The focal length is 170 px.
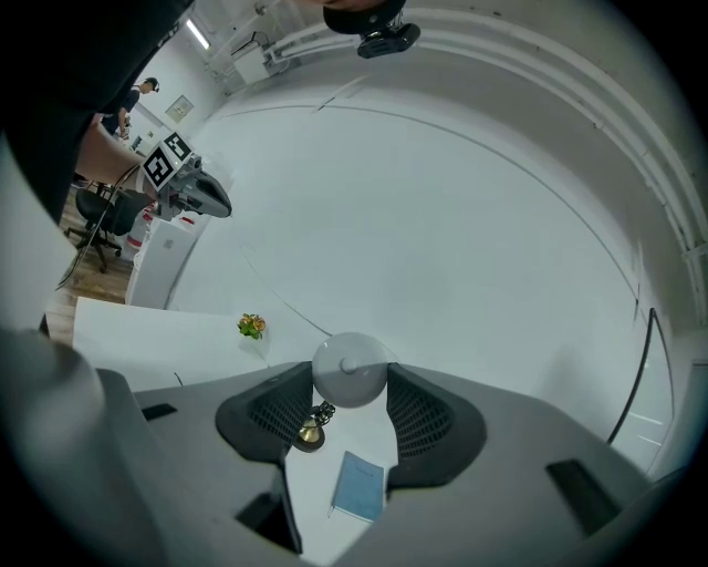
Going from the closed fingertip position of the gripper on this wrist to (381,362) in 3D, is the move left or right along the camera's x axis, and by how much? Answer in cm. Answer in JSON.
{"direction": "right", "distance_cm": 2.3}

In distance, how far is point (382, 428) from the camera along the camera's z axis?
50.4 cm

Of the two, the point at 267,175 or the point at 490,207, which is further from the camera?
the point at 267,175

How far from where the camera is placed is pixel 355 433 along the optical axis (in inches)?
19.28

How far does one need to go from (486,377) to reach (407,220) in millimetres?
628

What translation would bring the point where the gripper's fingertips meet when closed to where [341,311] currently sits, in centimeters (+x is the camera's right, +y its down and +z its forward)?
(-4.1, 5.0, 47.8)

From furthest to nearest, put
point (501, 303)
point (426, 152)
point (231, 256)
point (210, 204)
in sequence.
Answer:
point (231, 256), point (426, 152), point (501, 303), point (210, 204)

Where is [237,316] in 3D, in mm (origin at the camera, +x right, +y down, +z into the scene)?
(-548, 156, 681)

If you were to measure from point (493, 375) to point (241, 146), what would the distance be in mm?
1881

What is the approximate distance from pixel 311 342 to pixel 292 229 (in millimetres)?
463

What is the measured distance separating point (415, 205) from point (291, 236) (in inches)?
19.86

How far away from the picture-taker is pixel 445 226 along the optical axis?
1.763ft

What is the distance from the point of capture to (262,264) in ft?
2.225

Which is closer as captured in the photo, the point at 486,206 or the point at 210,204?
the point at 210,204

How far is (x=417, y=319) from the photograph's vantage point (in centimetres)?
52.8

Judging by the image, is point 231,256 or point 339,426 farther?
point 231,256

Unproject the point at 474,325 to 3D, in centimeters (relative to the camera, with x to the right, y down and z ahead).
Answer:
(40.1, 14.2, 48.5)

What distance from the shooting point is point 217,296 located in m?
0.726

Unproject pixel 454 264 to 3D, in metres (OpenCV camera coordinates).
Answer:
(0.338, -0.063, 0.520)

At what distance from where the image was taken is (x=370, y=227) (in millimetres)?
593

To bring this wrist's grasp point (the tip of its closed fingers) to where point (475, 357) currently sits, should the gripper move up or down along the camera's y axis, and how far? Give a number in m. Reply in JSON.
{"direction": "down", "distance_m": 0.201}

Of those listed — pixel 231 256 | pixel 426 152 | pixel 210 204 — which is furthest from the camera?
pixel 231 256

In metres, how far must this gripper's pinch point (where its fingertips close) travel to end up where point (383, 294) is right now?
0.466

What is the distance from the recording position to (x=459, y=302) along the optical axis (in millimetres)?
504

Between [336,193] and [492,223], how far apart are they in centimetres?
62.0

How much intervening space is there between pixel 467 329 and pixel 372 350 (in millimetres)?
544

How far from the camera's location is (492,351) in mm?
459
